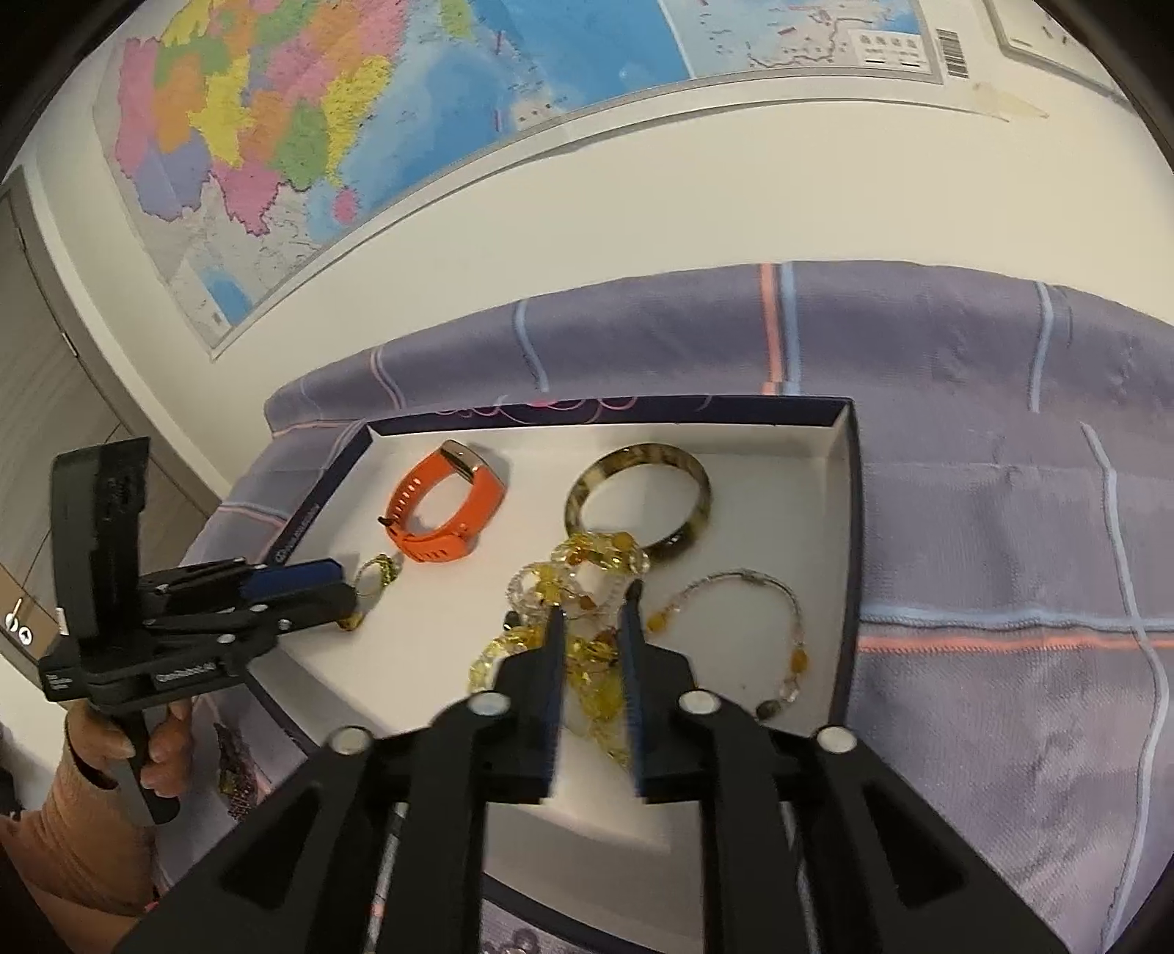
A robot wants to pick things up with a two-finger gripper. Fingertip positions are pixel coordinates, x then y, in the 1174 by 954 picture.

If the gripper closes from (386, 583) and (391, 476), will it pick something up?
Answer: No

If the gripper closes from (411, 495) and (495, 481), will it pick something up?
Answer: No

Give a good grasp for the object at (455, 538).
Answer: [[404, 578], [508, 463]]

